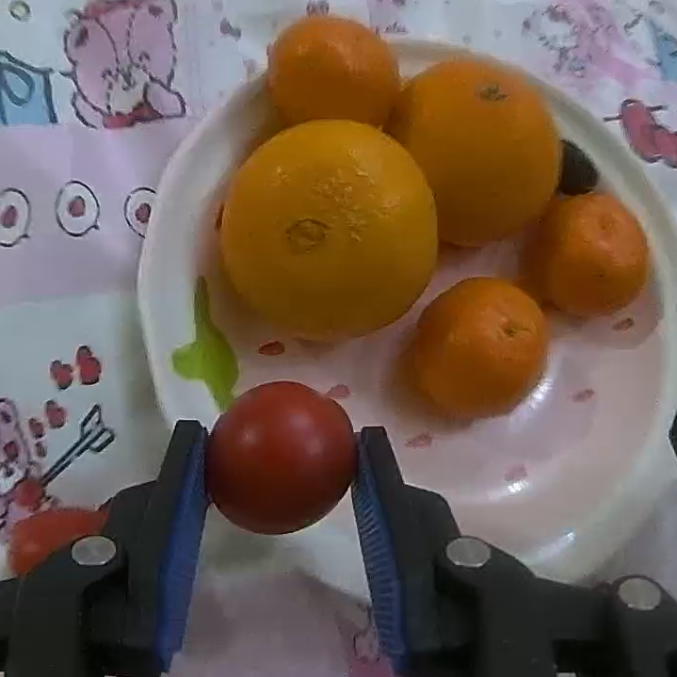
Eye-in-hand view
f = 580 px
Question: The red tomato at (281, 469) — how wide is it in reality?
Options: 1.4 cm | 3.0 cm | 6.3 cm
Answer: 3.0 cm

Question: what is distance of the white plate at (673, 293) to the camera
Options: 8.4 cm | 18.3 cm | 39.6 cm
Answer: 18.3 cm

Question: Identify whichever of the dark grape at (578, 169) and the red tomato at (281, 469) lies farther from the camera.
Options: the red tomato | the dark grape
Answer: the dark grape

